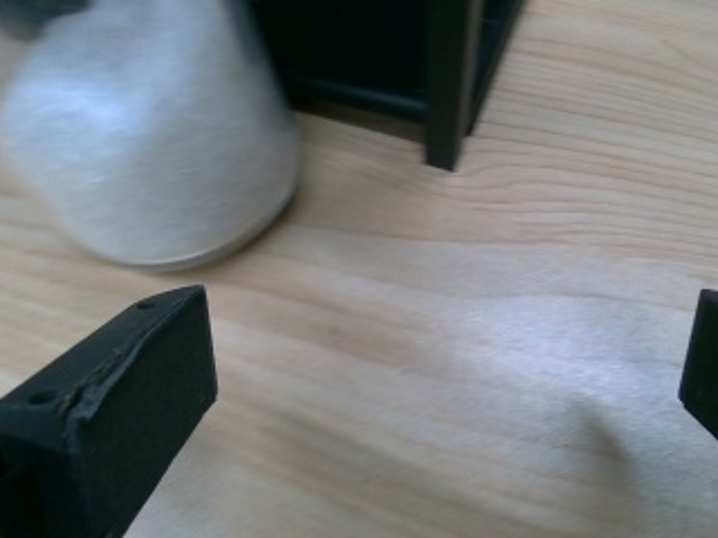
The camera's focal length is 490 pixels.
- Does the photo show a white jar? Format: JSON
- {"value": true}
